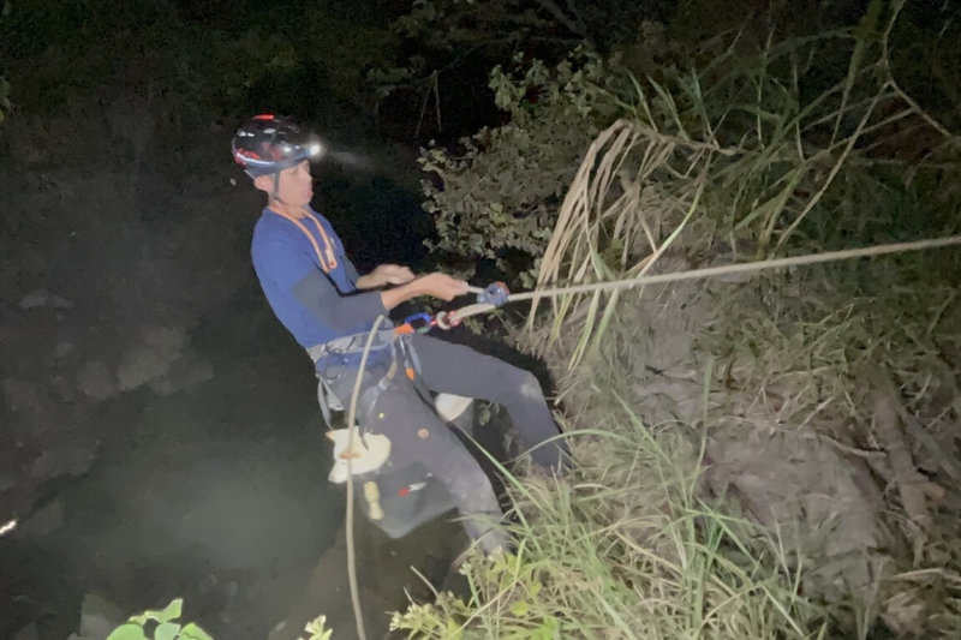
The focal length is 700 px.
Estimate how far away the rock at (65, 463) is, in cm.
340.8
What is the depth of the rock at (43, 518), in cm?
317.8
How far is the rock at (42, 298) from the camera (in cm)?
404.3
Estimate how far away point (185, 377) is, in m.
3.785
